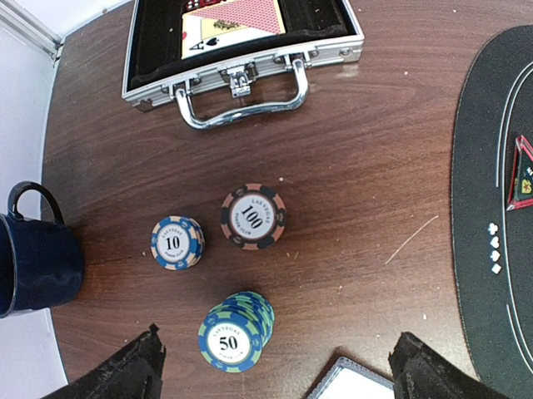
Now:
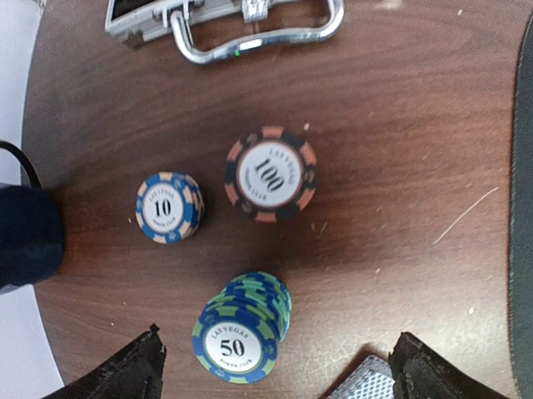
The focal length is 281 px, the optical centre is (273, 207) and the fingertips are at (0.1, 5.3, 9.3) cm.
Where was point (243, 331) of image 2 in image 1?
[236, 329]
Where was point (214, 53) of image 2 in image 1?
[210, 122]
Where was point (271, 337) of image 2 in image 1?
[257, 333]
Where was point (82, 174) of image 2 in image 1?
[101, 215]
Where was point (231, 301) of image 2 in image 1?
[226, 308]
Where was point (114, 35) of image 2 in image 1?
[128, 101]
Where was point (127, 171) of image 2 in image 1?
[142, 214]
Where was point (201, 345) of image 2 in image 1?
[204, 342]
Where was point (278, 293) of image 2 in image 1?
[262, 305]
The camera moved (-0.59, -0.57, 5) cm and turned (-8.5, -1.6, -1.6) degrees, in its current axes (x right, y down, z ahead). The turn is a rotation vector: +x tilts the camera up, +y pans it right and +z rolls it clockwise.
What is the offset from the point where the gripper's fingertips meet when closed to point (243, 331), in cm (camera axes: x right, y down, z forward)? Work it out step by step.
Match in image 1: (236, 329)
Lens distortion: small
With the camera's turn undone = (236, 329) rotated by (8.5, 1.6, 1.6) degrees = (243, 281)
Disparity in y = 281 - 331 = -50 px
Pixels from centre = 281 - 207 = 74 px
Depth = (focal length · move down - pixels from centre · move ahead) / disparity = (281 · (-0.57) - 74 · 5) / (-50) = (-160.17 - 370) / (-50) = -530.17 / (-50) = 10.6 cm
Right of the camera ≈ -1.2 cm
Down from the camera ≈ 5.0 cm
Offset = (right, down, depth) - fingertips = (-1.2, 5.0, 10.6) - (0.1, 5.3, 9.3) = (-1.3, -0.3, 1.3) cm
Between the fingers? maybe
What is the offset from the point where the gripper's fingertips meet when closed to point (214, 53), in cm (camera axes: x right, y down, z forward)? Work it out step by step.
Match in image 1: (210, 122)
Lens distortion: too large to triangulate
Estimated depth ≈ 15.1 cm
Right of the camera ≈ -3.6 cm
Down from the camera ≈ -9.4 cm
Offset = (right, down, depth) - fingertips = (-3.6, -9.4, 15.1) - (0.1, 5.3, 9.3) = (-3.7, -14.7, 5.8) cm
Between the fingers? no
